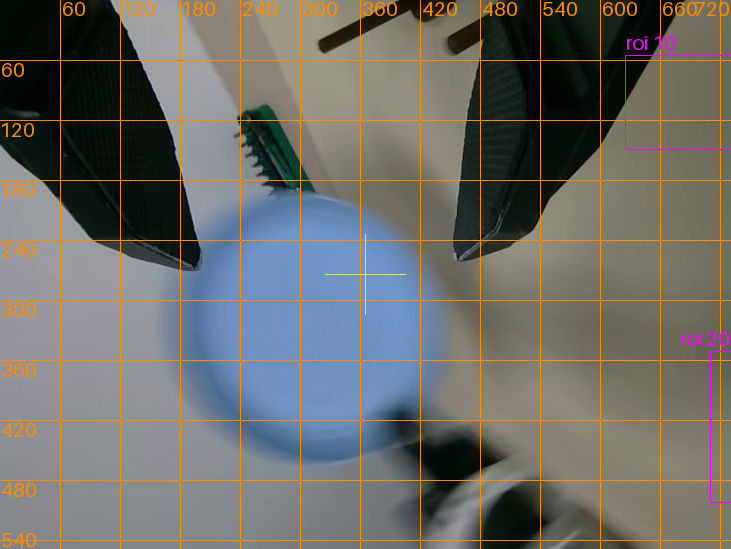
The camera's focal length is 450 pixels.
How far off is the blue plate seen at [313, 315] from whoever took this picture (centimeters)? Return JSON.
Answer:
{"answer_cm": 30.8}
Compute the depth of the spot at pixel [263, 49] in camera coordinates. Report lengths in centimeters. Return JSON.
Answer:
{"answer_cm": 48.8}
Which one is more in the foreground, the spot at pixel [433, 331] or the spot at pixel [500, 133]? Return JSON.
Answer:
{"answer": "spot at pixel [500, 133]"}
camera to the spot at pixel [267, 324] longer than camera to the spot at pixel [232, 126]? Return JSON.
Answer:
{"answer": false}
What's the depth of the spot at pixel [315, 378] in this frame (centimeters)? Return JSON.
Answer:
{"answer_cm": 30.8}
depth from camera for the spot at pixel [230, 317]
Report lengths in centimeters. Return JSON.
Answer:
{"answer_cm": 30.0}
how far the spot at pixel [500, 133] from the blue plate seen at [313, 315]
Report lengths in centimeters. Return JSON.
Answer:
{"answer_cm": 25.1}
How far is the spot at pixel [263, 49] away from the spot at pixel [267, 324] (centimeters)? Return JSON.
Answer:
{"answer_cm": 33.7}
